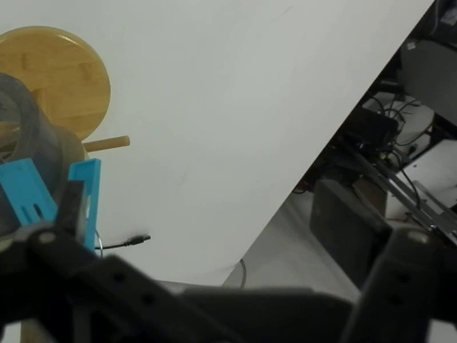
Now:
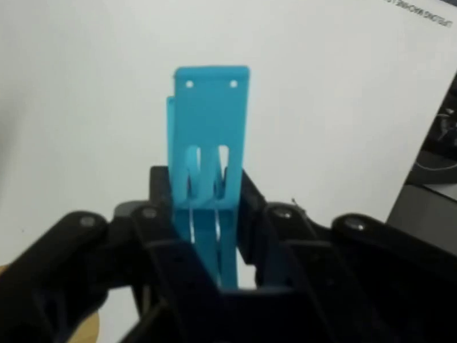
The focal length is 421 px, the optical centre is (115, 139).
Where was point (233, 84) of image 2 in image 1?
moved
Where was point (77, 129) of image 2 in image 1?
out of view
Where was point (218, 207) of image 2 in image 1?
moved
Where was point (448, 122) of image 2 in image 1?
out of view
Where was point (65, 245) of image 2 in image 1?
on the gripper
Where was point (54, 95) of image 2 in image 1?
out of view
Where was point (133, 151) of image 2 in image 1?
out of view
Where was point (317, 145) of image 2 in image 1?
out of view
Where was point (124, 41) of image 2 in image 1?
out of view
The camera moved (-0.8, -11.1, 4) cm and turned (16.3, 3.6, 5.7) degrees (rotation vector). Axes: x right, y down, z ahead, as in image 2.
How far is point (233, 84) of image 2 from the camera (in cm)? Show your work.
In image 1: it moved, so can't triangulate
Depth ≈ 13.4 cm
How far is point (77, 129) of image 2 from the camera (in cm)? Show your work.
In image 1: out of view, so can't triangulate
Depth ≈ 39.1 cm
